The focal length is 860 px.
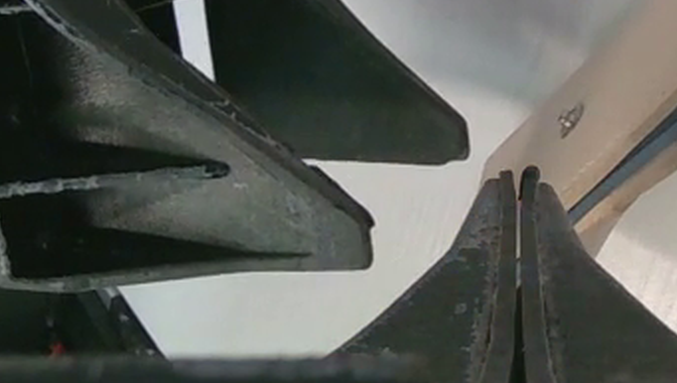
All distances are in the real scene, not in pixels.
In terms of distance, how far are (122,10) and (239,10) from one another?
0.070 metres

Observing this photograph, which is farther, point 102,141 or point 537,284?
point 102,141

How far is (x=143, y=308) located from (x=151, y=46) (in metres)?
0.316

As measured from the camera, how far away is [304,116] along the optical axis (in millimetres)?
260

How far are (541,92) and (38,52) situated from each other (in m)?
0.137

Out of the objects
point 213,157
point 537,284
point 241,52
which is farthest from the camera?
point 241,52

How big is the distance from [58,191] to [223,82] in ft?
0.243

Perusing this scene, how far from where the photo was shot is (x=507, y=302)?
0.300ft

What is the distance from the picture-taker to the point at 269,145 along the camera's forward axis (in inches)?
7.36

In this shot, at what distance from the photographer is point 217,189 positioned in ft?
0.633

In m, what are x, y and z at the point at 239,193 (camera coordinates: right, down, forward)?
(-0.020, 0.000, 0.191)

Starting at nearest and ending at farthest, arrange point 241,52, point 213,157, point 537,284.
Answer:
point 537,284 < point 213,157 < point 241,52

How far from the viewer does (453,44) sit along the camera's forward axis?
0.287 m

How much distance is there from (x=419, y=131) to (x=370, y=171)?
83 millimetres

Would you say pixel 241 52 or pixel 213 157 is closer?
pixel 213 157

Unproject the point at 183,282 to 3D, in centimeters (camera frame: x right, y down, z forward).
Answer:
(-7.2, 4.3, 45.1)

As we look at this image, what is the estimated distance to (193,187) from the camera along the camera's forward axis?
19.5 centimetres

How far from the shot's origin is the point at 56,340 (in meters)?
0.536

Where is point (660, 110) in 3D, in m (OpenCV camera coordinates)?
(0.063, -0.016, 0.160)

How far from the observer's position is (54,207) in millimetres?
208

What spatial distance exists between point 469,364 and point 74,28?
13.2cm

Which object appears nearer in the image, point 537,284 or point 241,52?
point 537,284

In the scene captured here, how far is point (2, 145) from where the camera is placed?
197mm
